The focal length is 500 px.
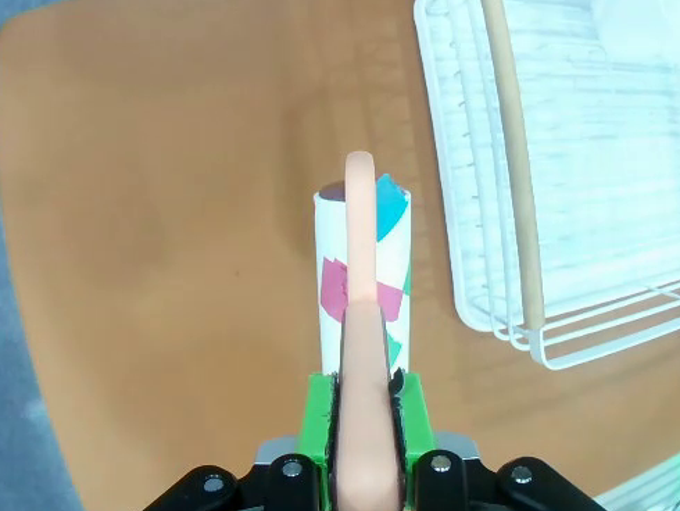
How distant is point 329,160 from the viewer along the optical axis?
402mm

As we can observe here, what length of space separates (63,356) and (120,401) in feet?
0.203

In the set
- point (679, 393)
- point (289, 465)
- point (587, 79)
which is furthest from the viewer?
point (679, 393)

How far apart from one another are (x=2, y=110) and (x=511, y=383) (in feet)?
1.715

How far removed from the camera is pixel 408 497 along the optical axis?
0.114 metres

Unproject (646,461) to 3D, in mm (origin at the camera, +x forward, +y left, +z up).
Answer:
(515, -386, -259)

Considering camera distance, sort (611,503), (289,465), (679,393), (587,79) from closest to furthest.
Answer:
(289,465), (587,79), (679,393), (611,503)

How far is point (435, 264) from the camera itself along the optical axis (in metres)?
0.429

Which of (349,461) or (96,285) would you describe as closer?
(349,461)

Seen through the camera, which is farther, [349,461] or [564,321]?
[564,321]

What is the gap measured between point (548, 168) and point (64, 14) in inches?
17.91

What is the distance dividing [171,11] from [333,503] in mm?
385

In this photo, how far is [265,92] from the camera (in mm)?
386

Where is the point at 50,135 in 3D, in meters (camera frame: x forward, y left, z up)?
(0.352, 0.234, 0.098)

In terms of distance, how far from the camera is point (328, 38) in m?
0.392

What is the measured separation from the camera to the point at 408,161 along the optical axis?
41.6cm

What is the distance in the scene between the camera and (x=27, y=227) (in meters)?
0.355

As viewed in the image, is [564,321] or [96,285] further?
[564,321]

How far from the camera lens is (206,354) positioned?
1.296 feet

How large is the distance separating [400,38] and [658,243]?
1.172 feet

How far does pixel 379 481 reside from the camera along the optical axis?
11.3 centimetres

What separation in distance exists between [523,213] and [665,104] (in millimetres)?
348

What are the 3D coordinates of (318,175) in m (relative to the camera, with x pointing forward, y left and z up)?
(0.402, 0.018, 0.064)
